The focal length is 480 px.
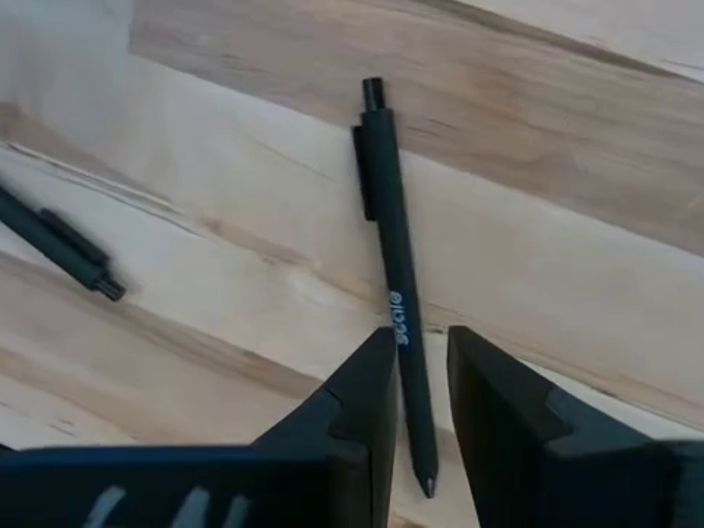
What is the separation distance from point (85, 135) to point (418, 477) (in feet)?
0.57

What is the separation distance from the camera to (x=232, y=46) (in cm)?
15.1

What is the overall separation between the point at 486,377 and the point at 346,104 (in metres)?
0.10

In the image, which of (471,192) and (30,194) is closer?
(471,192)

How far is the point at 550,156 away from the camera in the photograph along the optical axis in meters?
0.14

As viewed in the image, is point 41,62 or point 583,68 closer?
point 583,68

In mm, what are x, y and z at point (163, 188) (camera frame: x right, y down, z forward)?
(-65, -26, 170)

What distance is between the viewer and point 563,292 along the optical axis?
15.4 cm

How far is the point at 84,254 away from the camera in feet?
0.59

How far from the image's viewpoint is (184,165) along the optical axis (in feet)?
0.54

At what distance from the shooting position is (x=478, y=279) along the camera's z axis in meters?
0.16

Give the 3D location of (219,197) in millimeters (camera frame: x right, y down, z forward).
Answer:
(-45, -23, 167)

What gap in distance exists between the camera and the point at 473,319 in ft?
0.53

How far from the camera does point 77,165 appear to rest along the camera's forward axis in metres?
0.17

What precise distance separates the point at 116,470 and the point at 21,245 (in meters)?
0.19

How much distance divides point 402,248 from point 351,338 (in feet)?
0.14

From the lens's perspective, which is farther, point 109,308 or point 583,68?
point 109,308

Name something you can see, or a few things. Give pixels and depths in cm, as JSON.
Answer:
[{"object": "black pen", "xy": [395, 279], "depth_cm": 15.5}]
